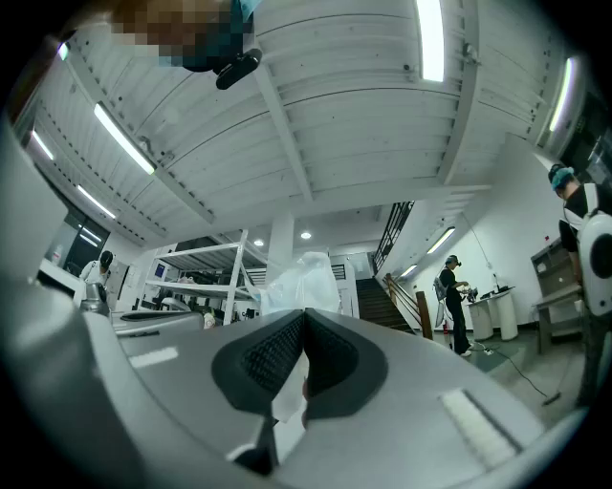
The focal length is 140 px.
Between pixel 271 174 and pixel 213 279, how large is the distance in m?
6.310

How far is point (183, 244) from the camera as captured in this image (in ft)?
15.354

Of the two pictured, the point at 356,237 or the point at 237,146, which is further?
the point at 356,237

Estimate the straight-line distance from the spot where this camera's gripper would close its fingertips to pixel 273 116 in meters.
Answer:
1.550

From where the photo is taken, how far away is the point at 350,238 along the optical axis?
7.282 metres

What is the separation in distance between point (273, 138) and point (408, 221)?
3.174 m

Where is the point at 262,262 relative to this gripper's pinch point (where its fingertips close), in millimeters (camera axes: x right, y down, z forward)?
(-544, 222, 1616)

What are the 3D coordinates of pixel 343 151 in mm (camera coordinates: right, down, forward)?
(432, -1051, 1531)

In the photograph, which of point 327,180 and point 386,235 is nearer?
point 327,180

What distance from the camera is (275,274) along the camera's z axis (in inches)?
61.53

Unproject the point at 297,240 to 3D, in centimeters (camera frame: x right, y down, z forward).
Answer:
(-52.8, 1.8, 806.6)

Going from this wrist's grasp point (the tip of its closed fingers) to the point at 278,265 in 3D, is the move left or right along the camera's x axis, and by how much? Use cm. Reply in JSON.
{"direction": "left", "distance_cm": 31.8}

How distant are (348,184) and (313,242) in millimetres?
6025

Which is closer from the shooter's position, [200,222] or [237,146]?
[237,146]

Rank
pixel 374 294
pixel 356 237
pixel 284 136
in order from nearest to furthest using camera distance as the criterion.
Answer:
1. pixel 284 136
2. pixel 374 294
3. pixel 356 237

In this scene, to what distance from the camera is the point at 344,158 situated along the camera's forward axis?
160.6 centimetres

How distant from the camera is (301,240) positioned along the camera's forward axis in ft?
26.326

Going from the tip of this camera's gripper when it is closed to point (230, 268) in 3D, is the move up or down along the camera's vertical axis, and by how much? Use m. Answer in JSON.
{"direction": "down", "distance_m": 0.262}

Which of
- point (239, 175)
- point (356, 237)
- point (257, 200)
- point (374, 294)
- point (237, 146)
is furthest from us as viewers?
point (356, 237)

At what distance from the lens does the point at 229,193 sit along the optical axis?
2063 millimetres

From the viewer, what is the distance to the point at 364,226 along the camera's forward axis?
719.3cm

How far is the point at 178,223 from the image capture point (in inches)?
100.64

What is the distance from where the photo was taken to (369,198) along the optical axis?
73.53 inches

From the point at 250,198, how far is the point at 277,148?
963mm

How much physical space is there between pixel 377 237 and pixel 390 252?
114.71 inches

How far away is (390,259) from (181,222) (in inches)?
232.54

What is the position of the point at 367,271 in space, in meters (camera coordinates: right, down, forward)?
(3.048, 1.612, 6.893)
